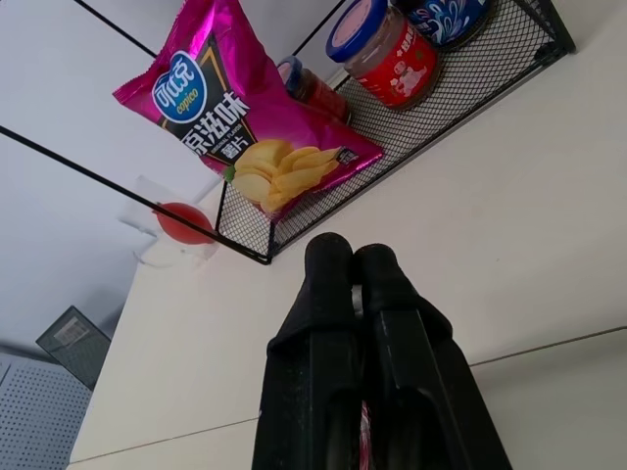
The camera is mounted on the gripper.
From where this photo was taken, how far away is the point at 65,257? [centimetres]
Its depth is about 86.7 centimetres.
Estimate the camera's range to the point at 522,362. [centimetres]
It's 17.5 centimetres away.
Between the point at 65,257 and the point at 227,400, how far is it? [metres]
About 0.719 metres apart.
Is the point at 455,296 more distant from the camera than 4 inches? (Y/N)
Y
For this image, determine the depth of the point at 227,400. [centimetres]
Around 34.1 centimetres.
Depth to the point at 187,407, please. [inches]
I'd estimate 15.4 inches.
